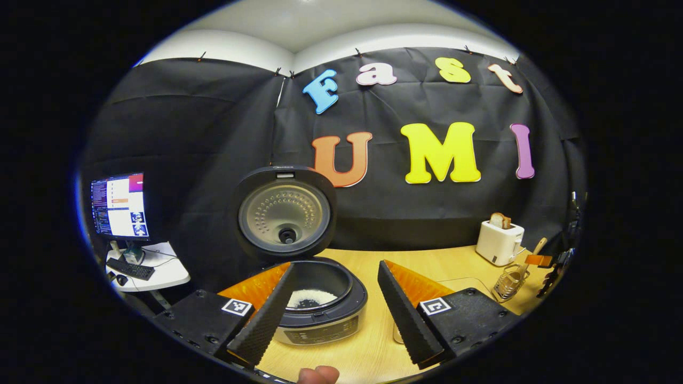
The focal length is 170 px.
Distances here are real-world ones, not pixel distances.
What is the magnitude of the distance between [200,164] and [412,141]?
1008 millimetres

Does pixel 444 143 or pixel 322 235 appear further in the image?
pixel 444 143

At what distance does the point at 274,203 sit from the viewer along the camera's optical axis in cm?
31.3

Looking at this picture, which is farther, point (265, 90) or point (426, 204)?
point (265, 90)

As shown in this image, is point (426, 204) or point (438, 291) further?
point (426, 204)

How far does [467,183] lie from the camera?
1.783 ft

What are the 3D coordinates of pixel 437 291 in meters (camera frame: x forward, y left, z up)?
(0.079, -0.063, -0.072)

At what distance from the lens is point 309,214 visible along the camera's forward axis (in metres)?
0.357

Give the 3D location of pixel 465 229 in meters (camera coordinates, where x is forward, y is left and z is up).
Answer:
(0.567, -0.537, -0.172)

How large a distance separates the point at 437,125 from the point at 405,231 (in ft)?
1.750

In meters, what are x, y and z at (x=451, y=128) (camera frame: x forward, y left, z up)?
(0.544, -0.460, 0.304)

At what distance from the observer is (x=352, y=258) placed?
0.653 meters

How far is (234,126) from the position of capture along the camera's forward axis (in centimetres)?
74.4

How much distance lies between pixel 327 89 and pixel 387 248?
1019 millimetres

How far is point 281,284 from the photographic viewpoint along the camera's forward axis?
0.336ft

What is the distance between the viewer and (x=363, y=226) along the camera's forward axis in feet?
2.440

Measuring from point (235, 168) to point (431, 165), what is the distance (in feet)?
3.112

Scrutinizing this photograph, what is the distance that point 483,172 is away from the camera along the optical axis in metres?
0.502

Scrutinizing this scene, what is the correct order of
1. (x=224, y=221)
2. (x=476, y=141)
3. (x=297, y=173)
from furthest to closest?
1. (x=224, y=221)
2. (x=476, y=141)
3. (x=297, y=173)

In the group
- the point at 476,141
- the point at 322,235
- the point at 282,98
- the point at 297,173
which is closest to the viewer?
the point at 297,173

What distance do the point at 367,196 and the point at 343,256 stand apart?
0.316 meters

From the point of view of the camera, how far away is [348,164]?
78.1 centimetres

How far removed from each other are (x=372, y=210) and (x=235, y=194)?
0.579 metres
